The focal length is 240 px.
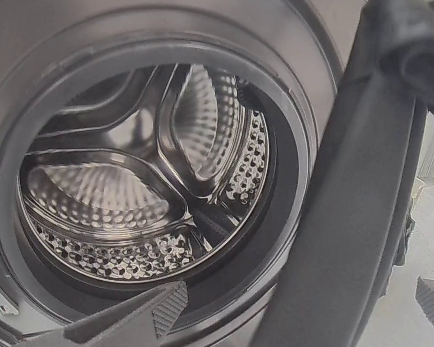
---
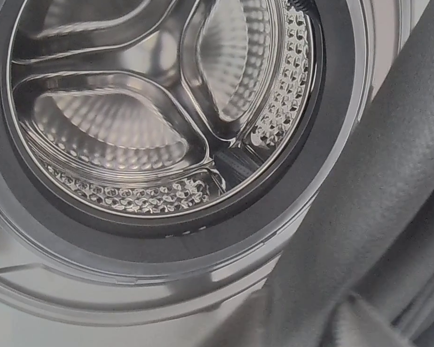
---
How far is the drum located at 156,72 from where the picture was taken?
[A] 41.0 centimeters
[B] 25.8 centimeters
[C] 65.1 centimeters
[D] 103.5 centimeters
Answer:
A
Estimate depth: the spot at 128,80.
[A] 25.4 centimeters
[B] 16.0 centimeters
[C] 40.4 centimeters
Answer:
C
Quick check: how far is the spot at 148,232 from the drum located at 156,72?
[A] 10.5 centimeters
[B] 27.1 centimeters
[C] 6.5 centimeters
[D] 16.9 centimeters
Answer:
B
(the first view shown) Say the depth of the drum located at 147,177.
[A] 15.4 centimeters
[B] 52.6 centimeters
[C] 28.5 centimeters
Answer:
B
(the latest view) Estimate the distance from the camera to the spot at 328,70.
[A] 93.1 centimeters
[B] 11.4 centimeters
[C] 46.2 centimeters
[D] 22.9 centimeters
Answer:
D
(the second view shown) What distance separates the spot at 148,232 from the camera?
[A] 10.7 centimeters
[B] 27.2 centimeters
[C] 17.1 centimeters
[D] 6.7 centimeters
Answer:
B
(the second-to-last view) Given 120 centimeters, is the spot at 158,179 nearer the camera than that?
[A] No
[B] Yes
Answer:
B
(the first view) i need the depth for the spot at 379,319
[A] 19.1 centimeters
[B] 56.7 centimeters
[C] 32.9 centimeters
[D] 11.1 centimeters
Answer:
B
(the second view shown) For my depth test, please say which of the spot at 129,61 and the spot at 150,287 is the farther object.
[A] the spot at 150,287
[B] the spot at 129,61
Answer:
B
